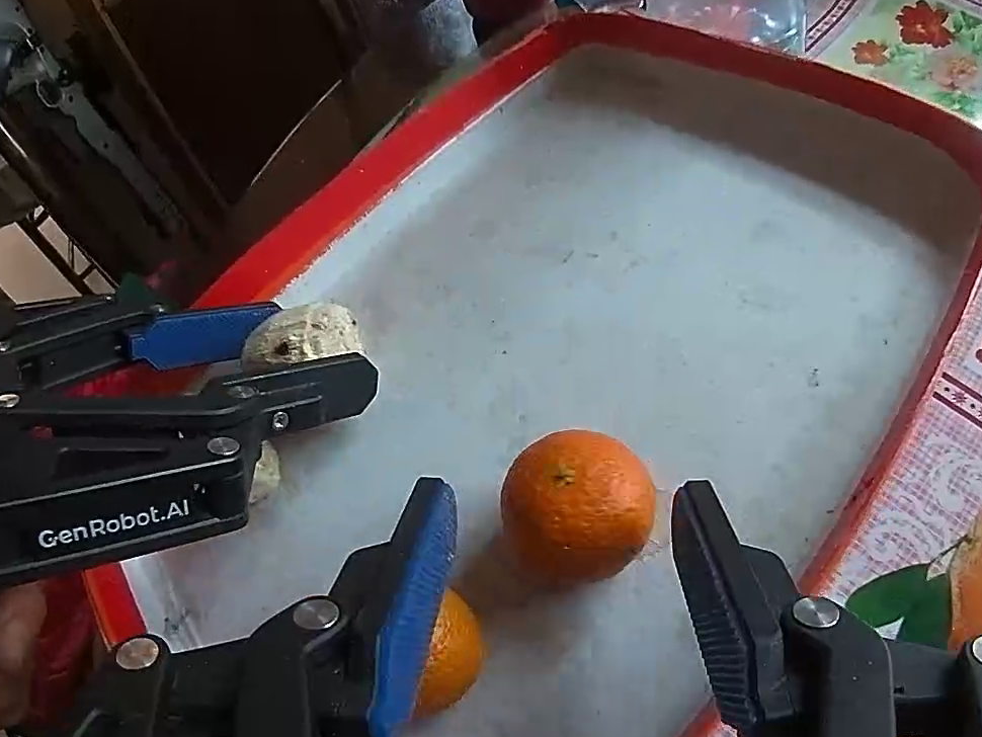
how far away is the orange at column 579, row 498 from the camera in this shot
0.131 m

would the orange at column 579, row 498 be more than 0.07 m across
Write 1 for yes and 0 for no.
0

